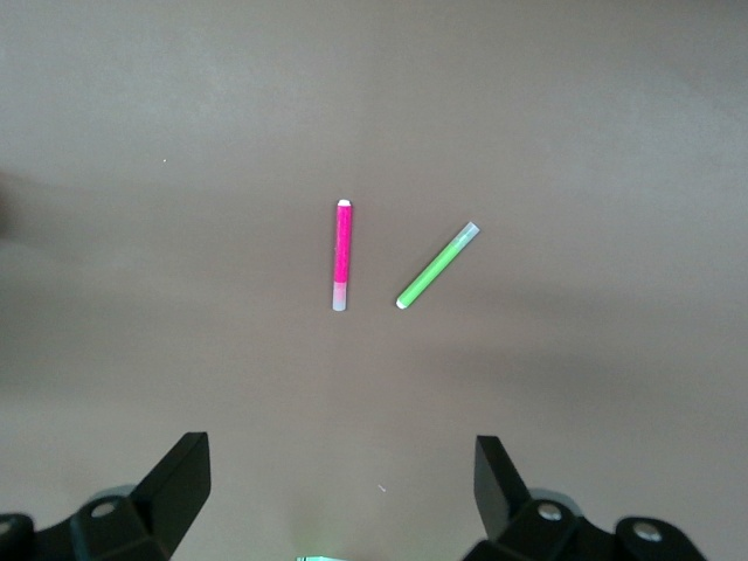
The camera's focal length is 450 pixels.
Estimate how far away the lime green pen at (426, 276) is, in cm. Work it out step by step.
Real size ≈ 13.3 cm
Edge pixels: (398, 307), (475, 225)
Apparent size = √((475 − 398)² + (307 − 225)²) = 112 px
Depth = focal length × real size / apparent size = 450 × 13.3 / 112 = 53.4 cm
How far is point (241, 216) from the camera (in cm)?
53.8
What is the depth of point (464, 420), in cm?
59.5
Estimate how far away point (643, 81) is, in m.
0.493
